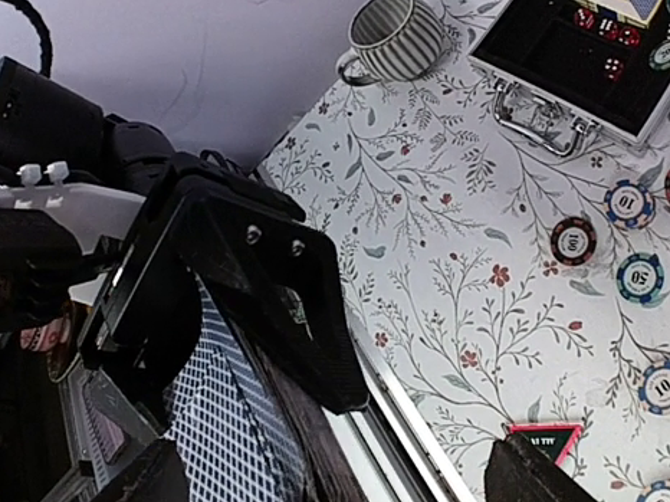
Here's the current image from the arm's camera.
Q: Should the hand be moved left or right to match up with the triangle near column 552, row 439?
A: Hmm, right.
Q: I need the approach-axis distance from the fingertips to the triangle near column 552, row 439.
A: Looks like 158 millimetres.
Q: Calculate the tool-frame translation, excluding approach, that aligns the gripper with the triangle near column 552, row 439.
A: You'd move 172 millimetres to the right and 210 millimetres down.
